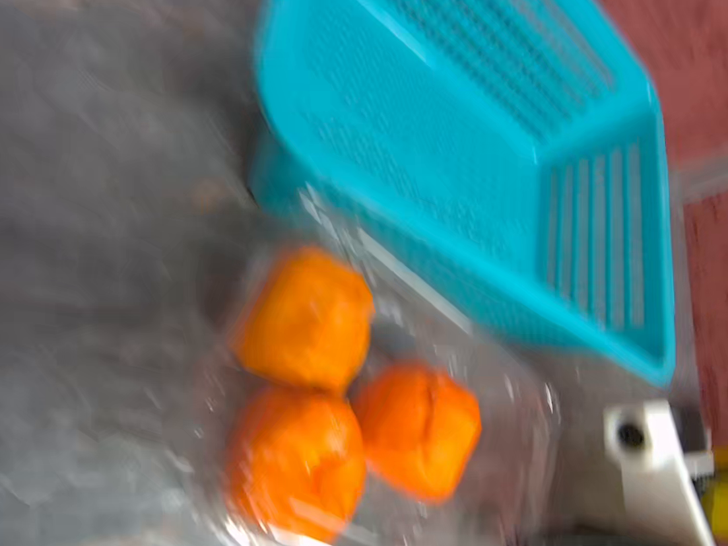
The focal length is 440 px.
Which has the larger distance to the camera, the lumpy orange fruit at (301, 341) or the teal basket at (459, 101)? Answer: the teal basket
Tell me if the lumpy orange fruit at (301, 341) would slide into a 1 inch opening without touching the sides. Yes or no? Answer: no
